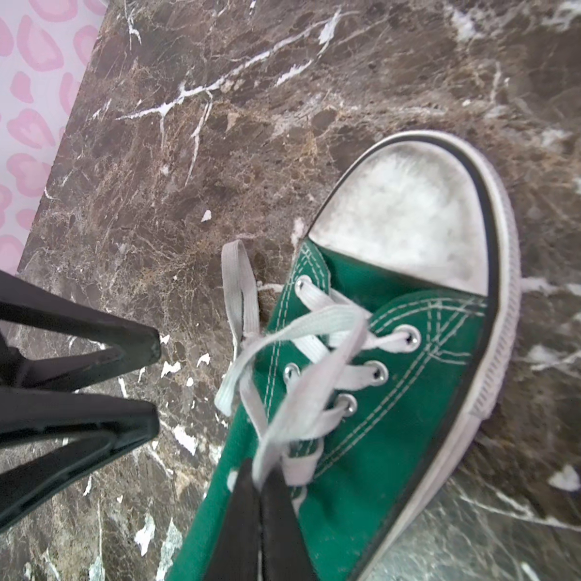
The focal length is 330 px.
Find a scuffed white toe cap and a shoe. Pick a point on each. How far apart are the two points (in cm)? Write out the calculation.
Scuffed white toe cap: at (401, 216), depth ~ 12.1 cm
Shoe: at (368, 380), depth ~ 12.1 cm
Offset across the image ~ 5.8 cm
Depth offset = 12.1 - 12.1 = 0.0 cm
Total distance = sqrt(offset across the image**2 + depth offset**2) = sqrt(5.8**2 + 0.0**2) = 5.8 cm
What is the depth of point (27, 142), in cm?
51.4
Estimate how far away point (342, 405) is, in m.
0.126
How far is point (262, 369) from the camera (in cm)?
14.7
